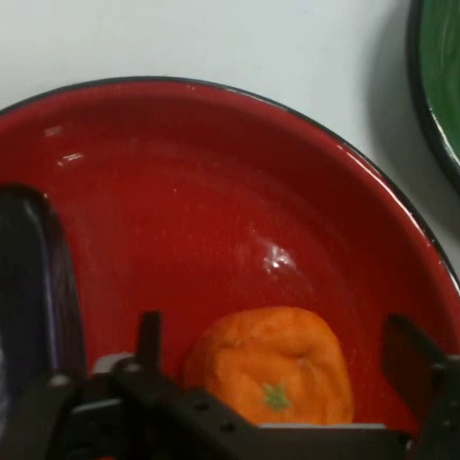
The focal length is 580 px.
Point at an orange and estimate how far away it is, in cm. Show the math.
Location: (272, 361)
Edge pixels: (184, 365), (345, 365)
Size in pixels = 345 - 184 = 161 px
Real size ~ 6.1 cm
Distance = focal length * real size / size in pixels = 580 * 6.1 / 161 = 22.0 cm
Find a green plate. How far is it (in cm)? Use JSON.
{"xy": [445, 26], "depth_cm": 25.5}
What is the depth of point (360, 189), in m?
0.228
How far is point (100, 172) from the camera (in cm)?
24.8
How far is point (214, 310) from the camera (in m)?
0.241
